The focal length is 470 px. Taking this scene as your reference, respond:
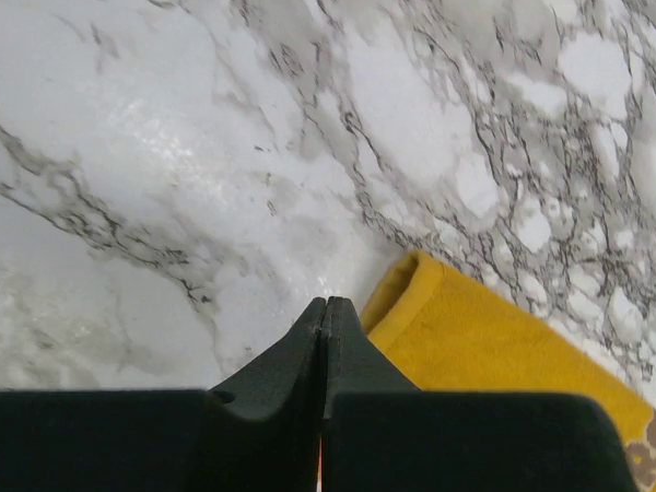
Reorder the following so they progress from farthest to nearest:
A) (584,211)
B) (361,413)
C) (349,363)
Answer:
(584,211) → (349,363) → (361,413)

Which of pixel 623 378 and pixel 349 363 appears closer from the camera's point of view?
pixel 349 363

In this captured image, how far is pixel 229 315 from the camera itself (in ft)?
0.676

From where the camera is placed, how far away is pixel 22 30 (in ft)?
0.579

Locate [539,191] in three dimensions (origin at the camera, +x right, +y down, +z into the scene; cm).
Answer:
(11.5, -2.9, 25.2)

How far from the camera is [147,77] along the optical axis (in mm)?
190

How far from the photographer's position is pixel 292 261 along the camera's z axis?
213 mm

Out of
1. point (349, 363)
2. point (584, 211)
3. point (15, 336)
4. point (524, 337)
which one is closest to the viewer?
point (349, 363)

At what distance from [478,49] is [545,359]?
164 mm

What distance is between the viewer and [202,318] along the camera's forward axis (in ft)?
0.666

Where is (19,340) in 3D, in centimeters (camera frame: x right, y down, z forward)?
(-11.6, 3.6, 18.3)

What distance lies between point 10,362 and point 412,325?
0.537 ft

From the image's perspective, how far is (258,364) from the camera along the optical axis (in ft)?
0.303

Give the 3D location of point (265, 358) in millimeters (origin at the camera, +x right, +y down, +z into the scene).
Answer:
(-13, 23, 96)

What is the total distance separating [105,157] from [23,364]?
8.5 cm

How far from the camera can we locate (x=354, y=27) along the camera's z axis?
0.214 metres

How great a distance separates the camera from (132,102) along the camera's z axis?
0.619 ft

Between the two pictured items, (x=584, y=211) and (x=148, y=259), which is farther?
(x=584, y=211)

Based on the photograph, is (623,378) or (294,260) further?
(623,378)

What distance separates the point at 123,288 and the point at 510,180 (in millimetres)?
192

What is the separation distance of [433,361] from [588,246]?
4.74 inches

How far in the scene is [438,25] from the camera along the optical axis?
0.227 meters

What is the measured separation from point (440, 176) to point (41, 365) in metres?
0.190
